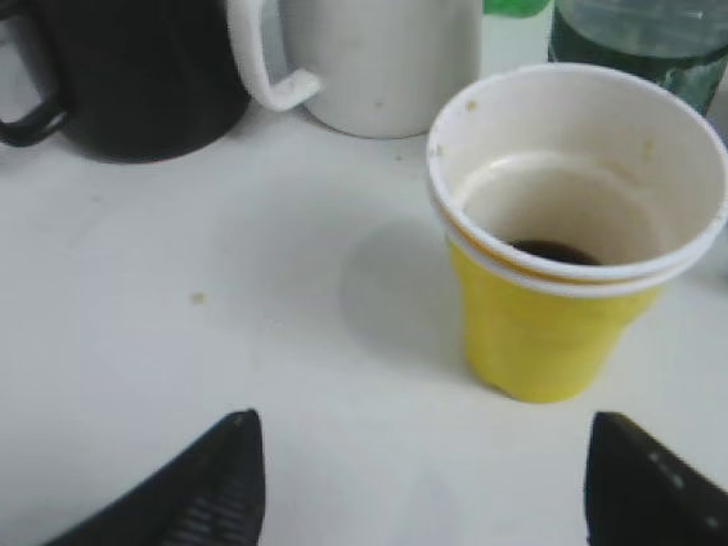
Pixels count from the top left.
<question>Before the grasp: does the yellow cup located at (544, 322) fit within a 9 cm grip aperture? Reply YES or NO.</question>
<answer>YES.</answer>
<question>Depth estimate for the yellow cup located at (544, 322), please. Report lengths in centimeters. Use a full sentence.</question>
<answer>The yellow cup located at (544, 322) sits 16.0 cm from the camera.</answer>
